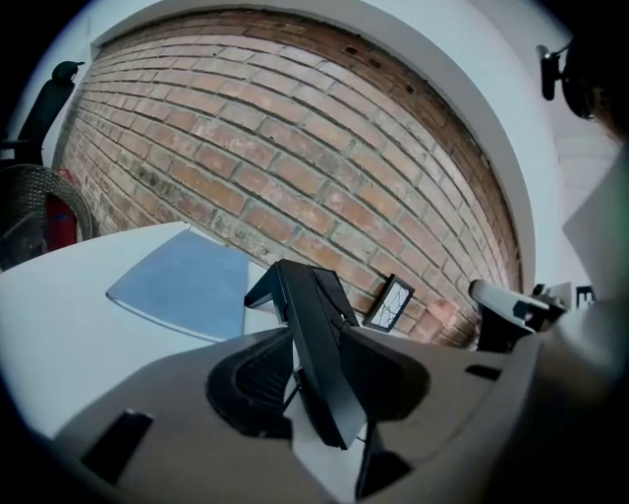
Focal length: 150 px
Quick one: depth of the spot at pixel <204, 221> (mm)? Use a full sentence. Along the camera's viewing axis, the spot at pixel <204, 221> is 286 mm out.
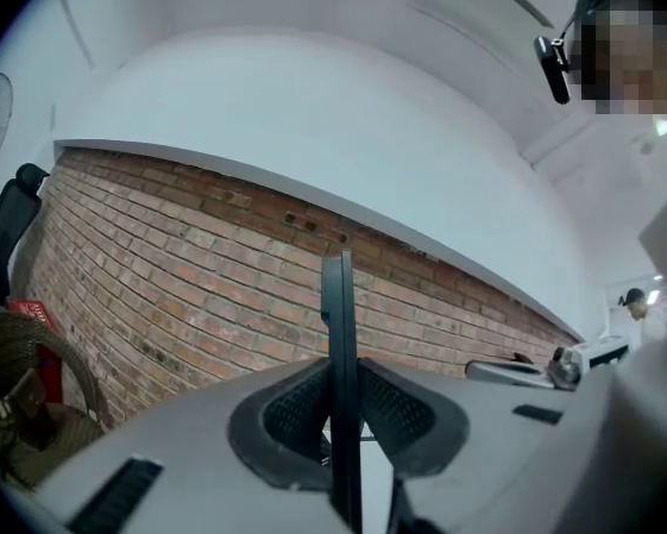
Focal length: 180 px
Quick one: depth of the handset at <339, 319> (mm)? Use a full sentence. Along the camera's viewing axis, the handset at <339, 319> is 112 mm out.
